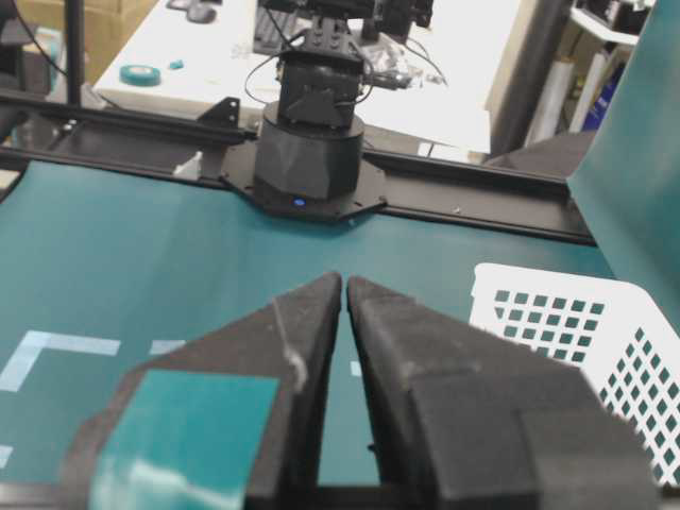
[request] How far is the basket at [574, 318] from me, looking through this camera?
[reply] 58.3 cm
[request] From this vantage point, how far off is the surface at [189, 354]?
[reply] 9.7 cm
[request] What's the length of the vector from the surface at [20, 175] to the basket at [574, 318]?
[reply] 60.0 cm
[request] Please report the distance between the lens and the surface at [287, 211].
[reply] 77.5 cm
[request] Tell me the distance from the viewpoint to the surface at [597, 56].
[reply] 282.3 cm
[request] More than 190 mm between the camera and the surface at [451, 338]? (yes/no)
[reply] no
